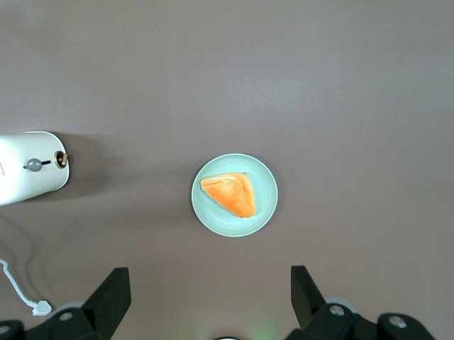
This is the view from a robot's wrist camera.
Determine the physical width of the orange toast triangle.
10.5 centimetres
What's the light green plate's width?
20.1 centimetres
